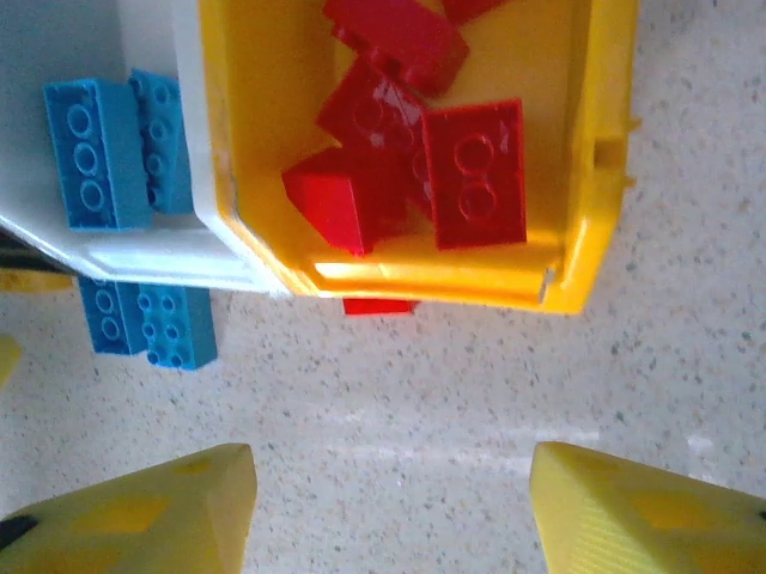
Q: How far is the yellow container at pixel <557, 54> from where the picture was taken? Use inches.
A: Approx. 7.0 inches
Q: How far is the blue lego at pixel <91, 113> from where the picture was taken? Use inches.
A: Approx. 7.9 inches
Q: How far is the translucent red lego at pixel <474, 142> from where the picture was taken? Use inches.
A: Approx. 6.1 inches
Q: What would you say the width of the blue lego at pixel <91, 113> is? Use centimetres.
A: Approx. 3.6 centimetres
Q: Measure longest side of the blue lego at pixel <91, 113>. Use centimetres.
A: Approx. 6.3 centimetres
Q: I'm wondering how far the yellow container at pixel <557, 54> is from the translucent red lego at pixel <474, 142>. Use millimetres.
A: Approx. 59 millimetres
